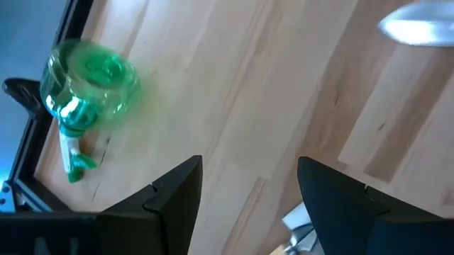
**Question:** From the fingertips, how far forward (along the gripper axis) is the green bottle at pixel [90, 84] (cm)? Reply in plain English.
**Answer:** The gripper's remaining advance to be level with the green bottle at pixel [90, 84] is 12.1 cm.

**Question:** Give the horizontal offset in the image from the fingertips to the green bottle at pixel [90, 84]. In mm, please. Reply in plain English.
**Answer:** I need to move sideways to line up with the green bottle at pixel [90, 84], and the move is 142 mm to the left.

